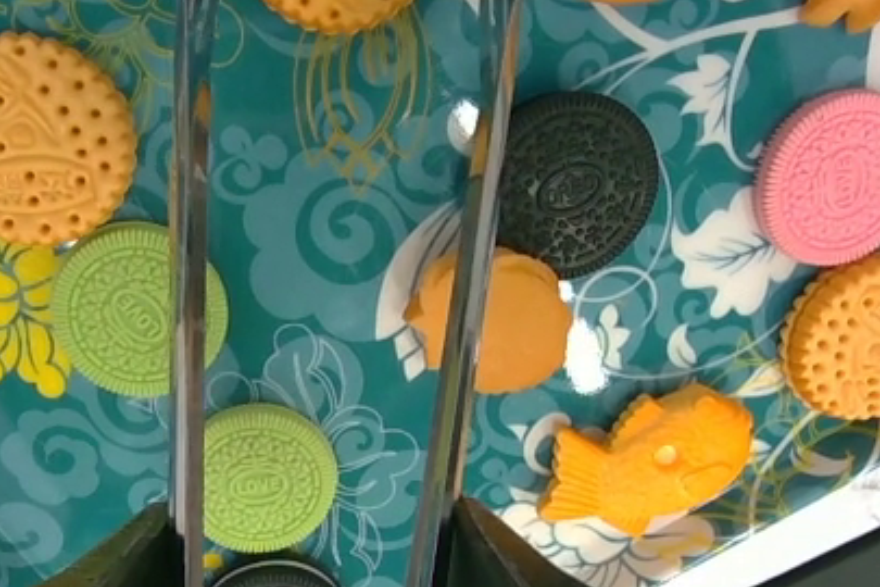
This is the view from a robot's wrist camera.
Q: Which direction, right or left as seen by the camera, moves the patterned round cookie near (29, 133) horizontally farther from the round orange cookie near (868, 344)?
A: Left.
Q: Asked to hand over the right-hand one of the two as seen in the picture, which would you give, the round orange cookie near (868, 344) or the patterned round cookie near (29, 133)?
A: The round orange cookie.
